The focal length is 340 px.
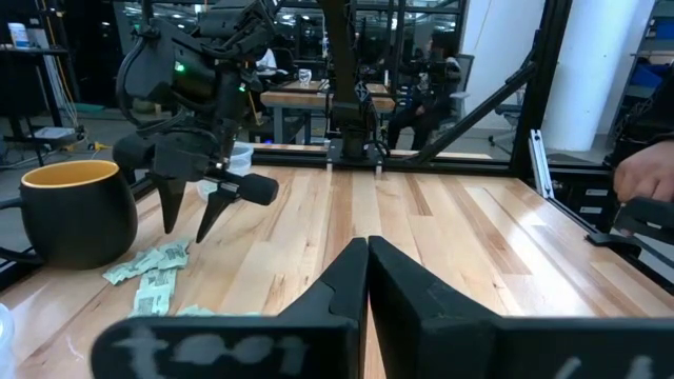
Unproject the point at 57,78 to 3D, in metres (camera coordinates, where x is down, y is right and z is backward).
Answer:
(-1.148, -2.834, -3.385)

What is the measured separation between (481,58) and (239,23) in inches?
184.45

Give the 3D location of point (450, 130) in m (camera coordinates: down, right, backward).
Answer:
(-0.141, 0.249, -0.767)

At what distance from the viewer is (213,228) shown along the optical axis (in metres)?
0.492

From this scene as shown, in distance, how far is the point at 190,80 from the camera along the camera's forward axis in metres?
0.337

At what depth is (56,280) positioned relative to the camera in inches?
14.51

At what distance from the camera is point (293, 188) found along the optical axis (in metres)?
0.652

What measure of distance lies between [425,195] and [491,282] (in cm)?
26.4

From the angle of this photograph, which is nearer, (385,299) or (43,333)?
(385,299)

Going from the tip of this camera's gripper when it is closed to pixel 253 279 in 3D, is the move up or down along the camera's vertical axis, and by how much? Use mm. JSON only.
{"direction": "down", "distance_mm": 80}

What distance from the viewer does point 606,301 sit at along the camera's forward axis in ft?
1.252

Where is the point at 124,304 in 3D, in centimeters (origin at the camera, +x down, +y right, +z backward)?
(11.3, -21.6, -34.0)

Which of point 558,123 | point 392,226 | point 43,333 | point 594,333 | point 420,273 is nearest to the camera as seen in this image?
point 594,333

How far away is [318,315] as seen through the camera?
0.195 ft

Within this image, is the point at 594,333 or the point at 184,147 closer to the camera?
the point at 594,333

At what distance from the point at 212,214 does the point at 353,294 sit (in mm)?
379

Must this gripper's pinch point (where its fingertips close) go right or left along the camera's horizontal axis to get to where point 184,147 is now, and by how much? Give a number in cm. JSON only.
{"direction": "left", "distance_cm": 16.7}

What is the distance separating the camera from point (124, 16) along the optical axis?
4.055m

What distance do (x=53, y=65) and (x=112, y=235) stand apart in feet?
13.624

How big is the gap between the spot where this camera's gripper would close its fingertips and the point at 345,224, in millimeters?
415

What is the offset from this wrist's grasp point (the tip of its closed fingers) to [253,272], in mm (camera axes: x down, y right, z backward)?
(74, -112, -291)

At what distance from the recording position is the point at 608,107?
4485 mm

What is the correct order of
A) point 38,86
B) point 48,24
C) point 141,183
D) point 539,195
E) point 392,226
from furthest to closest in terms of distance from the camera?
1. point 38,86
2. point 48,24
3. point 539,195
4. point 141,183
5. point 392,226

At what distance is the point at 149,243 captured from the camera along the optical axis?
0.447 metres

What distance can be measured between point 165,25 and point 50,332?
0.990ft

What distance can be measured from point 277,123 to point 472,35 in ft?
11.148

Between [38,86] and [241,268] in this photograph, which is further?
[38,86]
